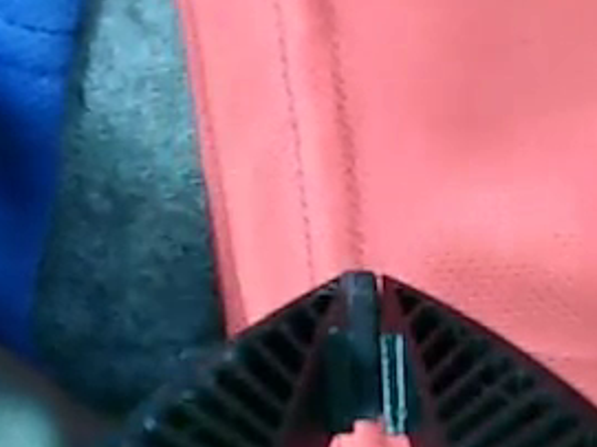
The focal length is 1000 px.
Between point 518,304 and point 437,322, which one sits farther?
point 518,304

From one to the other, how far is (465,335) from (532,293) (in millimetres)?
46

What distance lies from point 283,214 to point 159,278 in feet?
0.073

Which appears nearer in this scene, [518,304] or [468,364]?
[468,364]

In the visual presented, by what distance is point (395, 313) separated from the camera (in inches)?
4.75

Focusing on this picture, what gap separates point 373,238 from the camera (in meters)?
0.153

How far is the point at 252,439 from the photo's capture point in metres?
0.102

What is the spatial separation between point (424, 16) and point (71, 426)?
0.231 ft

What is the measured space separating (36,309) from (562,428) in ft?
0.311

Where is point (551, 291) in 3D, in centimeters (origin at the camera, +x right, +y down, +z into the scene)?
(3.9, 1.1, 15.5)

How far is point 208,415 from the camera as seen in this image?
0.337 ft

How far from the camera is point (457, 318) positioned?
115 millimetres

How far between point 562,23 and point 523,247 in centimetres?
3.5

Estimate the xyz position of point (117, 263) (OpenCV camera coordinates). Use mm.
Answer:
(-27, 6, 159)

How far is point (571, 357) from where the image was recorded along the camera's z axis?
6.28 inches

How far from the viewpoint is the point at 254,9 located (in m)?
0.139

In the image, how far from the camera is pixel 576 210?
0.491 ft

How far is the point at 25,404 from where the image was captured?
4.77 inches

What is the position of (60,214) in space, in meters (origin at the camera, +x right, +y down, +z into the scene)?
(-0.035, -0.002, 0.156)

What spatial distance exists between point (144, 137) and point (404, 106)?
0.038m
